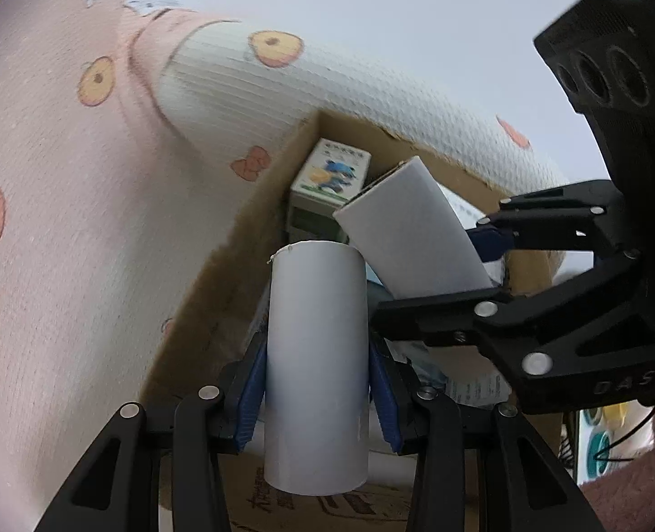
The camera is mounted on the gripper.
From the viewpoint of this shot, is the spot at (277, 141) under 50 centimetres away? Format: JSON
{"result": true}
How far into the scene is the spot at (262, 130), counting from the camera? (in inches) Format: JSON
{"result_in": 10.0}
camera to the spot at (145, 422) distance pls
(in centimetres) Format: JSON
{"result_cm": 6.2}
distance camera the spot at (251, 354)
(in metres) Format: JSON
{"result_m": 0.099}
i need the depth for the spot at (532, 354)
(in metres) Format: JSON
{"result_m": 0.060}
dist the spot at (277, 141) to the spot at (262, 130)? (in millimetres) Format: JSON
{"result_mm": 20}
